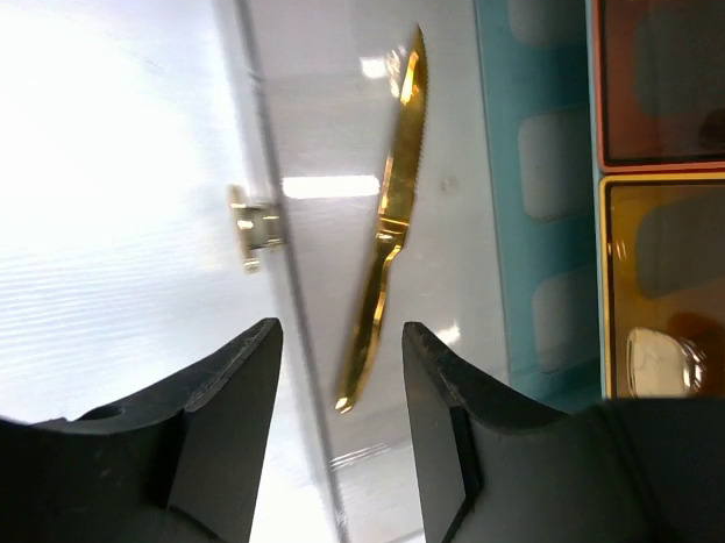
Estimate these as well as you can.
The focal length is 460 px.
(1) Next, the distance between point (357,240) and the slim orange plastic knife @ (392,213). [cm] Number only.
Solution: 2.5
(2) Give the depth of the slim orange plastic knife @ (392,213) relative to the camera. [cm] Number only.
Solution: 25.3
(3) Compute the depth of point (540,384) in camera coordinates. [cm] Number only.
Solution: 31.7
